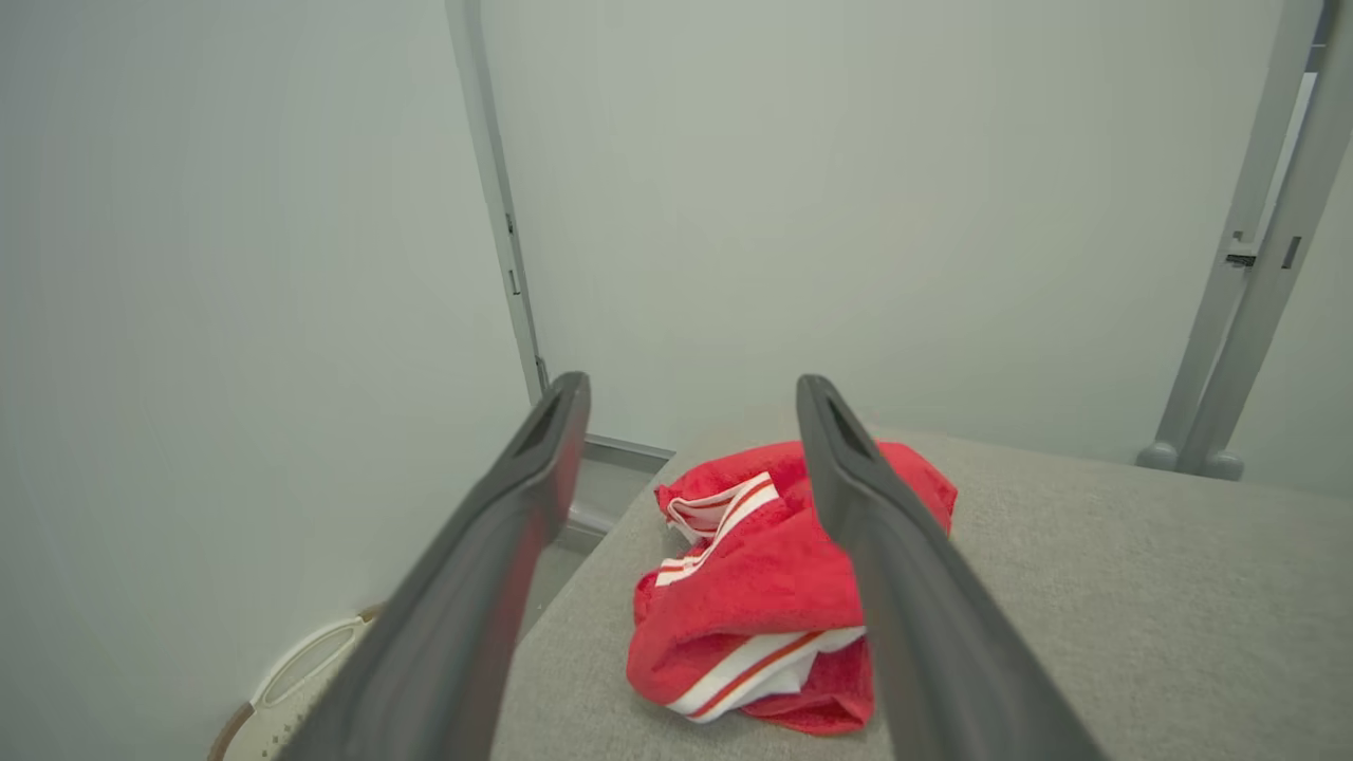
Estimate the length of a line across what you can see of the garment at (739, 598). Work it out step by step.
Real size ≈ 14.9 cm
Edge pixels: (722, 458), (754, 716)
Size in the image = sqrt((754 - 722)^2 + (716 - 458)^2) = 260 px
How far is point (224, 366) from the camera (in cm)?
42.1
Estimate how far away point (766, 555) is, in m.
0.23
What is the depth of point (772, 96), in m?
0.65
